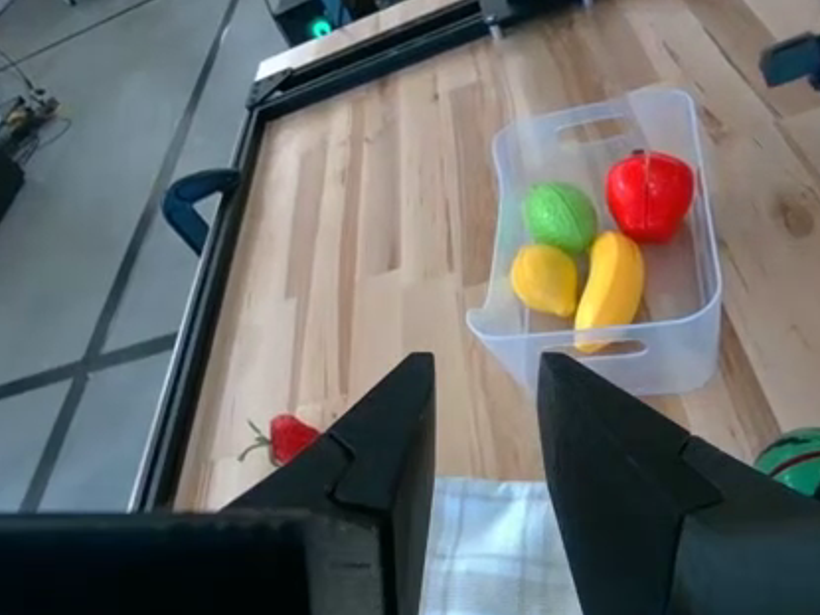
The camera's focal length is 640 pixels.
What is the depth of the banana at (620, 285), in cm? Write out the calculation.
True size ~ 3.4 cm
Opposite edges: (590, 279), (644, 291)
Size in pixels = sqrt((644 - 590)**2 + (291 - 279)**2) = 55 px
Distance from the camera = focal length * true size / size in pixels = 640 * 3.4 / 55 = 39.6 cm
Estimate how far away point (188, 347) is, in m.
0.580
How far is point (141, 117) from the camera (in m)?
3.669
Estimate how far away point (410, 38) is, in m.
0.815
